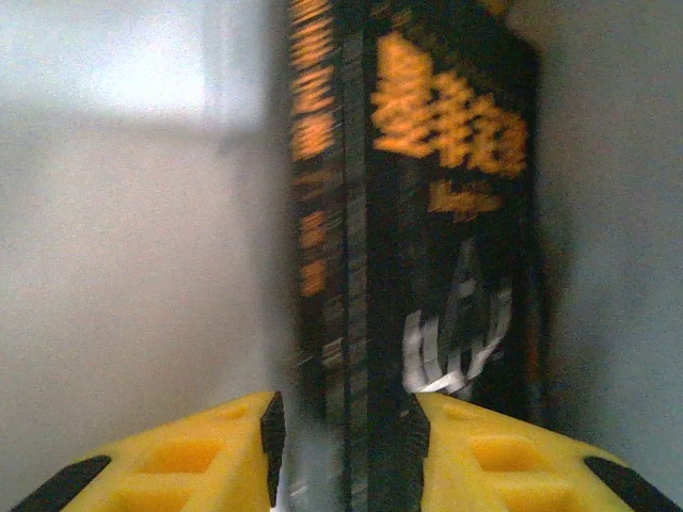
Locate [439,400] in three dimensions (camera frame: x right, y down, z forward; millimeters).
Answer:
(20, 28, 84)

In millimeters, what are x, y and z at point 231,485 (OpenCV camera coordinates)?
(-15, 32, 59)

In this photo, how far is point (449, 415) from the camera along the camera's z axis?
0.259 feet

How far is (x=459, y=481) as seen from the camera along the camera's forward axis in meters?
0.062

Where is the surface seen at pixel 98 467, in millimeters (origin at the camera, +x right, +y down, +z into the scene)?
(-35, 31, 61)

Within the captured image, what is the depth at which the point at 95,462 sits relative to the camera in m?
0.062

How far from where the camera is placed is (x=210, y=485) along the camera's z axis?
5.7cm

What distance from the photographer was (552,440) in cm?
6.9

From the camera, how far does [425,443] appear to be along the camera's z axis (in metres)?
0.083

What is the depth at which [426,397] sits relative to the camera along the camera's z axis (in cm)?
8.6

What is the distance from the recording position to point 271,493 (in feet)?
0.287

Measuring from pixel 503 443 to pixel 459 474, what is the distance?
0.044ft

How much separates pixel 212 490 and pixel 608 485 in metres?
0.053

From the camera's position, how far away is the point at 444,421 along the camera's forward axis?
0.076m
